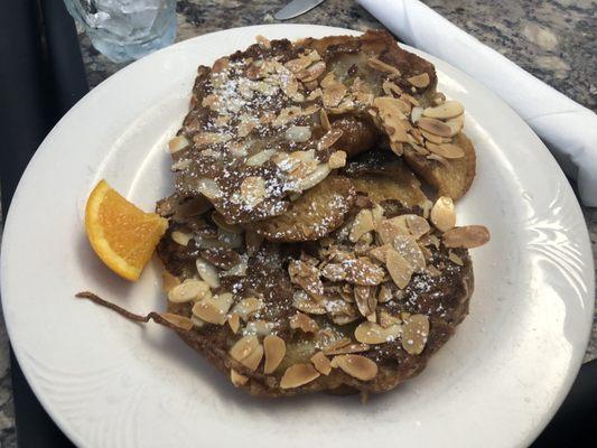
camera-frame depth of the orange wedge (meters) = 0.422
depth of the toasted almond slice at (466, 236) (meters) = 0.428
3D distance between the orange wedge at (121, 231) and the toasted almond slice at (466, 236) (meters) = 0.165
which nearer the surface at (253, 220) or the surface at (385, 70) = surface at (253, 220)
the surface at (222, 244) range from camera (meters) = 0.424
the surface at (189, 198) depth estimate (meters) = 0.434
